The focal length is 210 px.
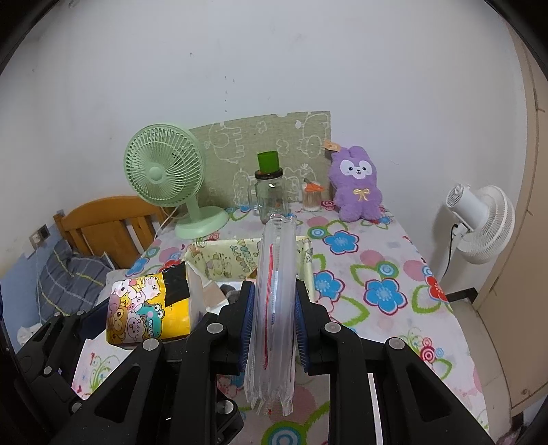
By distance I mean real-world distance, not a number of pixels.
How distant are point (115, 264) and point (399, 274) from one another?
1.169 metres

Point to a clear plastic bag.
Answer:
(275, 301)

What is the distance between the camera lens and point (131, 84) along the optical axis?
0.463 metres

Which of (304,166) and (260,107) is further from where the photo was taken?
(304,166)

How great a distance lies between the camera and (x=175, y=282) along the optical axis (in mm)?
119

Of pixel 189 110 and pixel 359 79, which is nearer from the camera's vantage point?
pixel 359 79

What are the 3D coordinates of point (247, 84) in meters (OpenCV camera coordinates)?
(-0.071, -0.428, 0.488)

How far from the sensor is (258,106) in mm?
526

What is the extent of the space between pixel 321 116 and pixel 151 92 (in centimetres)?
55.3

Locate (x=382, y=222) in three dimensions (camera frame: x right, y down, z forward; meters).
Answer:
(0.293, -0.032, 0.506)

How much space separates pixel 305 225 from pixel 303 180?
0.175 m

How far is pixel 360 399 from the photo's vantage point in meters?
0.041

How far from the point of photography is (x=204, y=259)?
1.163ft

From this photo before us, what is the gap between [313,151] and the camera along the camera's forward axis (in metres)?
0.585

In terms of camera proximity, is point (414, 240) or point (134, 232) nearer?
point (414, 240)

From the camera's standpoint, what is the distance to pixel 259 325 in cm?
9.7

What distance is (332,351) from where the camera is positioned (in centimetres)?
6.8

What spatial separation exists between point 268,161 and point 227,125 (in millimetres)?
209
